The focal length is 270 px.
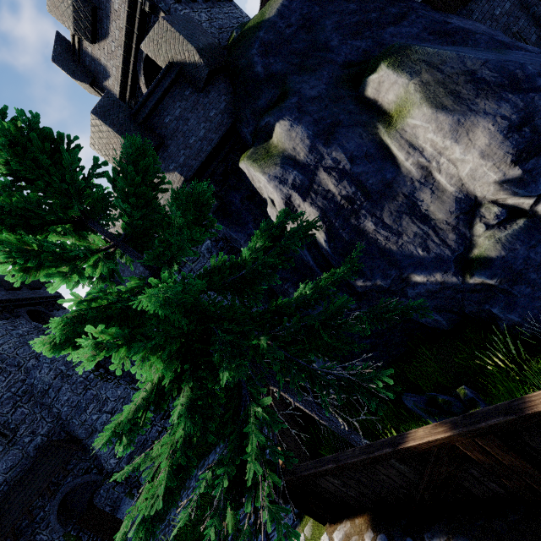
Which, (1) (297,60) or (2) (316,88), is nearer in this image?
(2) (316,88)

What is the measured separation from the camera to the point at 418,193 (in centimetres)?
632

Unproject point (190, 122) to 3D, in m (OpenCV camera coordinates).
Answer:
(-2.60, -4.83, 8.81)

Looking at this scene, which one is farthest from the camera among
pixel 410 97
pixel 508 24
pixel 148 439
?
pixel 148 439

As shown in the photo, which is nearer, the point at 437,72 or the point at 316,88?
the point at 437,72

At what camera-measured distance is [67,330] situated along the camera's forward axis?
10.6 feet

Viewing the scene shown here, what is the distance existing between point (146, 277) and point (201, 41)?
7756 millimetres

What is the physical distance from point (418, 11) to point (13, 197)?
442 inches

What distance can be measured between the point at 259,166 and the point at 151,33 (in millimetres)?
5226

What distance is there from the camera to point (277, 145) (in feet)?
25.1

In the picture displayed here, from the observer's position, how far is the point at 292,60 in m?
8.12

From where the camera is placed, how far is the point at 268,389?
10.2m

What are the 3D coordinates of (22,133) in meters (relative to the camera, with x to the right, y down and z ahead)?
(-3.59, -1.97, 3.91)

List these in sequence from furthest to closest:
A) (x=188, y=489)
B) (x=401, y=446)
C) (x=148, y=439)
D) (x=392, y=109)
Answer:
(x=148, y=439), (x=188, y=489), (x=392, y=109), (x=401, y=446)

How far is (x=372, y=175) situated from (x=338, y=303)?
4233 millimetres

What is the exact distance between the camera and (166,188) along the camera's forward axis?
5.06 metres

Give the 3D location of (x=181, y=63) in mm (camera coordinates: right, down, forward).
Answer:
(-2743, -6357, 8320)

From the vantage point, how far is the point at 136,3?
32.7 feet

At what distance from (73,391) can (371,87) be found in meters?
19.2

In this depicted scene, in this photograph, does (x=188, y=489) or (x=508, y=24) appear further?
(x=188, y=489)

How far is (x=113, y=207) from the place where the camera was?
18.8 ft

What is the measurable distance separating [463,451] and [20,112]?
6868 millimetres

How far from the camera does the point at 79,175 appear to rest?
4312 mm
